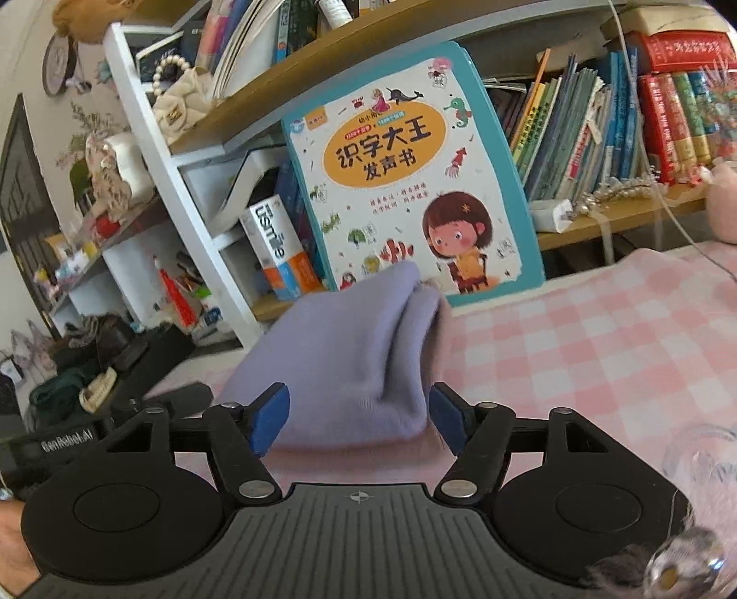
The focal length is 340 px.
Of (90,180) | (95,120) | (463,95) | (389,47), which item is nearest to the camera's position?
(463,95)

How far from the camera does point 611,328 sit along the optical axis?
0.21 meters

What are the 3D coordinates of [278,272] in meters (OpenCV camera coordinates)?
(-0.107, -0.049, 0.459)

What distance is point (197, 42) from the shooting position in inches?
13.91

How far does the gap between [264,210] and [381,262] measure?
0.18m

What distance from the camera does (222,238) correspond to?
0.48m

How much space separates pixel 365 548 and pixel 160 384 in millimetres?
624

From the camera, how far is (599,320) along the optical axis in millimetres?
228

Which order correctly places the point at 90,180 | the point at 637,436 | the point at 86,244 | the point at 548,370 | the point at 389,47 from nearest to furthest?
1. the point at 637,436
2. the point at 548,370
3. the point at 389,47
4. the point at 86,244
5. the point at 90,180

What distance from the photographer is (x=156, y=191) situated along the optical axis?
517mm

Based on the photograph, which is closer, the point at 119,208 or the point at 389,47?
the point at 389,47

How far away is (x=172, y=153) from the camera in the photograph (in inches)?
16.37

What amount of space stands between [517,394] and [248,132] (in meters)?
0.52

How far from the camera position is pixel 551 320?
0.26 m

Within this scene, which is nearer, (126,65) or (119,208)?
(126,65)

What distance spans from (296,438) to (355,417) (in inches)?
1.74

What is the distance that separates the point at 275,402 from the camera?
11.0 cm

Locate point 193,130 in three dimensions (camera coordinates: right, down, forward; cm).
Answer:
(-22.5, -24.4, 39.0)

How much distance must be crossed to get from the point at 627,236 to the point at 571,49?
24.5cm

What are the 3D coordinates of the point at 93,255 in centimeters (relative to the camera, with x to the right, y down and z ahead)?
(-68.6, -13.5, 69.6)

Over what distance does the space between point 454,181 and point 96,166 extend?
1.958 ft

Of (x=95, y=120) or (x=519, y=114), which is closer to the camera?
(x=519, y=114)

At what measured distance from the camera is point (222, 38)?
0.36 m
